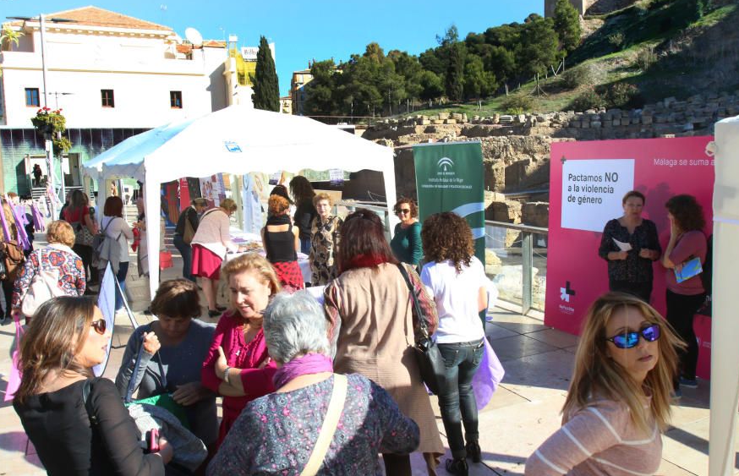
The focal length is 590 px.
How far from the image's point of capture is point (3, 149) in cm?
3993

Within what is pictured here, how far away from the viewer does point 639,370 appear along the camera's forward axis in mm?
2069

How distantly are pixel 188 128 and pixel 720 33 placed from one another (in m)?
53.8

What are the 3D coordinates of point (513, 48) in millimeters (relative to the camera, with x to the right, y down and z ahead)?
(14629, -19232, 60153)

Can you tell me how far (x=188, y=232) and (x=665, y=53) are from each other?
168 ft

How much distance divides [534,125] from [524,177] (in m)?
10.9

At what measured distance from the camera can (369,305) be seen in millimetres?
3088

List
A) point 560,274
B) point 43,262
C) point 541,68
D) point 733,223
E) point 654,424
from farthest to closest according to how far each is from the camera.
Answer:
1. point 541,68
2. point 560,274
3. point 43,262
4. point 733,223
5. point 654,424

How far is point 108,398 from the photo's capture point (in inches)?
80.2

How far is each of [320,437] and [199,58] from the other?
51893 mm

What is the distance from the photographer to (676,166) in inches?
221

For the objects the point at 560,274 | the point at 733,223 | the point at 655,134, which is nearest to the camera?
the point at 733,223

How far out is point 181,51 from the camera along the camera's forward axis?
5370cm

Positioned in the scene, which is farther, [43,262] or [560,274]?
[560,274]

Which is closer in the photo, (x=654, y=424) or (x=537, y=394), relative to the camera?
(x=654, y=424)

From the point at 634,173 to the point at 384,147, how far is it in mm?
3432

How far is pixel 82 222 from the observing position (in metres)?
9.01

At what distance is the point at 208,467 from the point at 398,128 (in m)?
39.3

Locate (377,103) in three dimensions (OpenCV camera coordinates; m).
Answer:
(0.74, -12.46, 54.74)

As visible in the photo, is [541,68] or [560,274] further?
[541,68]

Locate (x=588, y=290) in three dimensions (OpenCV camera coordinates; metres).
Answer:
(2.48, 0.59, 6.74)

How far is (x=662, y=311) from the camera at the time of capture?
5.84m

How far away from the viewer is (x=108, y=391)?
2.06 m
